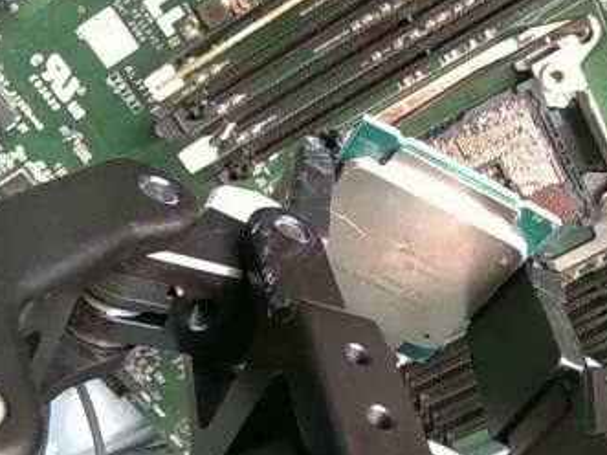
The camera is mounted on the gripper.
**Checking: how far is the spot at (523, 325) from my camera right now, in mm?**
Its depth is about 133 mm.

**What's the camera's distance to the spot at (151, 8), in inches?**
8.1 in or so.

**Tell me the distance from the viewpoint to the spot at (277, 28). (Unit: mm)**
Somewhere near 205 mm.

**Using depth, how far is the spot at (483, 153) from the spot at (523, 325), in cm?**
~9.1 cm

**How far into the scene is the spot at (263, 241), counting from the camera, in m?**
The depth is 0.111 m.

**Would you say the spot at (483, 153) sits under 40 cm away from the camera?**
Yep.

